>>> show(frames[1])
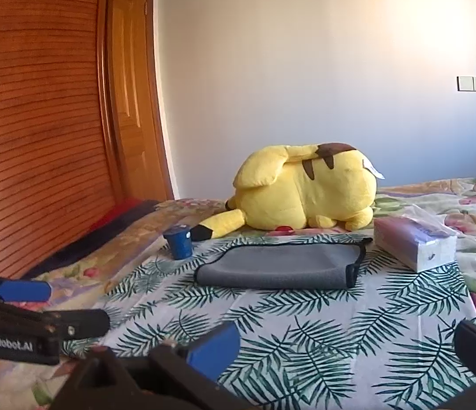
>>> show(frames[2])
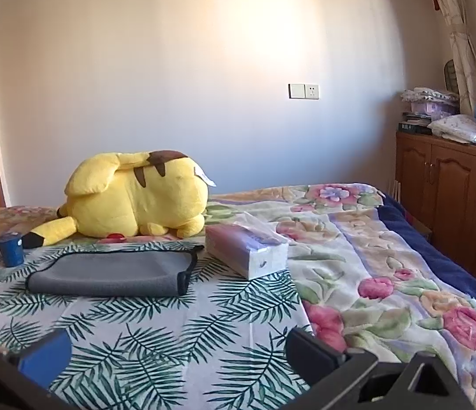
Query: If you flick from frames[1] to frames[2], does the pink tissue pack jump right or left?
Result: left
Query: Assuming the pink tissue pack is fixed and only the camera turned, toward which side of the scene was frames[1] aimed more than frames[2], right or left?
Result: left
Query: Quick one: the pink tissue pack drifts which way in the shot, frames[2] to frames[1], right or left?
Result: right
